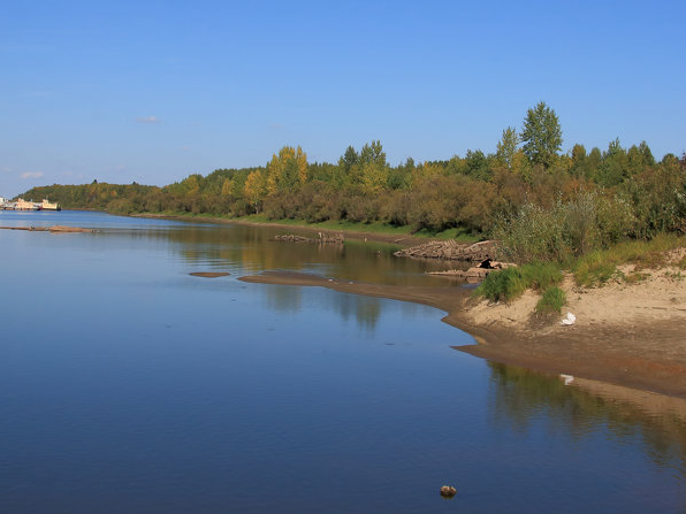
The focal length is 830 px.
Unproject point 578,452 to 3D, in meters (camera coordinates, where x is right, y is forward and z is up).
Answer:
(4.65, 16.45, -3.83)

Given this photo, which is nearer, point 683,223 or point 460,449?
point 460,449

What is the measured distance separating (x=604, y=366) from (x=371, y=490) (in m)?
11.9

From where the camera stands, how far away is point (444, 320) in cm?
3488

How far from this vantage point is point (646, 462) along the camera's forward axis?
15572mm

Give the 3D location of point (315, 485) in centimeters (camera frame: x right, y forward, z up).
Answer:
(-44, 1462, -390)

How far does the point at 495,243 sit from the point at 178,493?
183 ft

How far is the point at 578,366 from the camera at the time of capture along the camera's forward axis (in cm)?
2449

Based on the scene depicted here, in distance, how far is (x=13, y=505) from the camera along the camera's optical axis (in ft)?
44.6

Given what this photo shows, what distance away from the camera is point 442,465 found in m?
15.9

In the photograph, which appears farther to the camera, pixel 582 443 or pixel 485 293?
pixel 485 293

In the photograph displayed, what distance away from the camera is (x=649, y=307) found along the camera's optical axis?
85.9ft

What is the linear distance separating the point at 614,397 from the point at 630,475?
20.8 feet

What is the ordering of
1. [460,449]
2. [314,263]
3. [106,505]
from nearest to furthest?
[106,505] < [460,449] < [314,263]

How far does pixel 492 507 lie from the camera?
1362 cm

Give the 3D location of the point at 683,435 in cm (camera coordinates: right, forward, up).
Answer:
(715, 1738, -373)

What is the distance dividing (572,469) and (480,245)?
55155 mm

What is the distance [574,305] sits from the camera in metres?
28.3

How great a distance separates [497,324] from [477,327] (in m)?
1.10

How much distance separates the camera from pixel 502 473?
15372 millimetres

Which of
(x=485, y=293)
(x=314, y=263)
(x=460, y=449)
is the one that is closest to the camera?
(x=460, y=449)

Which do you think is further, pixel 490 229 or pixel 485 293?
pixel 490 229

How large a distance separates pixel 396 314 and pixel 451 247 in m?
38.6
